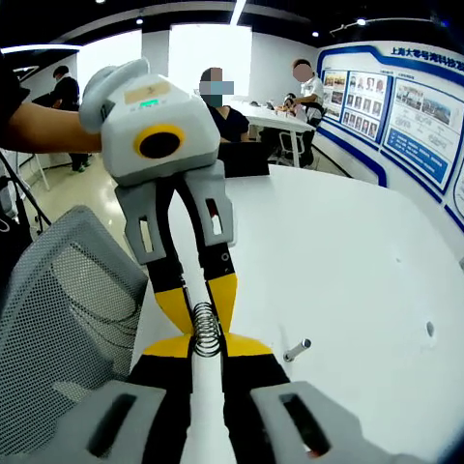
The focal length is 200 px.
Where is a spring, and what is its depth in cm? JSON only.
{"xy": [208, 333], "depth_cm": 12.6}
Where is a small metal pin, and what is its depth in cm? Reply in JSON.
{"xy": [289, 355], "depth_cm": 22.2}
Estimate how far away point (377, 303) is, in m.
0.28
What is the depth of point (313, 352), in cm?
23.3
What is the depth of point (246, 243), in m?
0.40
